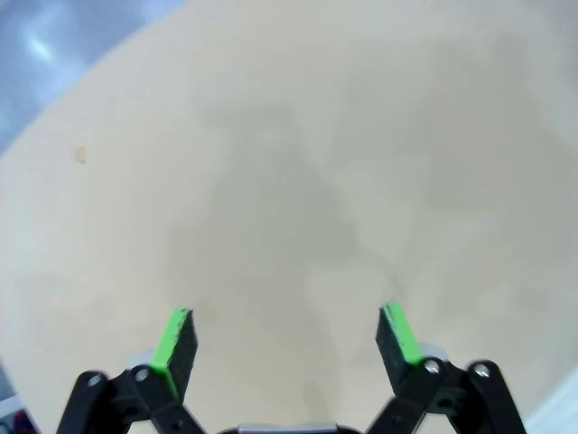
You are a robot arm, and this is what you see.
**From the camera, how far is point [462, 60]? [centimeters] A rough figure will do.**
roughly 28 centimeters

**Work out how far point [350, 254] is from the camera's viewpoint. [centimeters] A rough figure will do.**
roughly 27 centimeters

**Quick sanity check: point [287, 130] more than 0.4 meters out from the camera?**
no

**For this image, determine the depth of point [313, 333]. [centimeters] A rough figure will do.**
roughly 27 centimeters

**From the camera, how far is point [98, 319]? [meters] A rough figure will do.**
roughly 0.28 meters

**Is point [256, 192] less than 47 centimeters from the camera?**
yes

